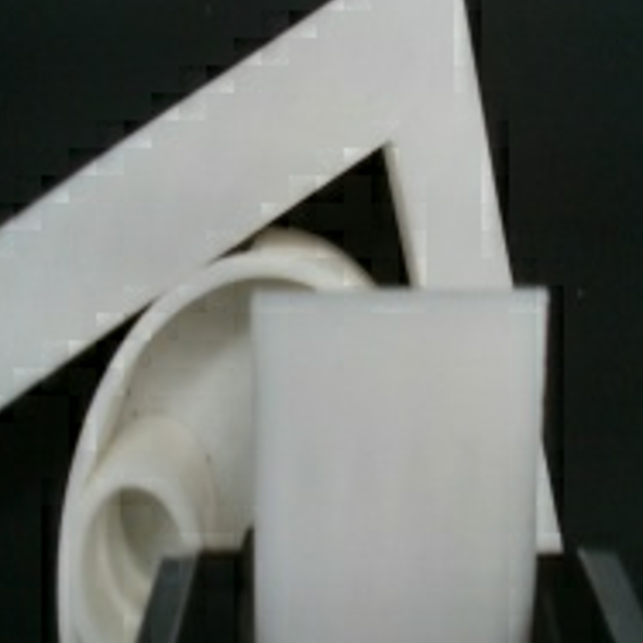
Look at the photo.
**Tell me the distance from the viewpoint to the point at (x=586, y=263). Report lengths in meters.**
That's 0.157 m.

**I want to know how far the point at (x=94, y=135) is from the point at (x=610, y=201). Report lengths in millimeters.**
Close to 146 mm.

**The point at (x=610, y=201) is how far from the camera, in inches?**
Depth: 6.1 in.

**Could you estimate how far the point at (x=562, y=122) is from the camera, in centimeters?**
Close to 15.2 cm.

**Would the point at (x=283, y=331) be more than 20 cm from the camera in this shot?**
no

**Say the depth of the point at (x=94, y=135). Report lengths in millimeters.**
About 151 mm from the camera.

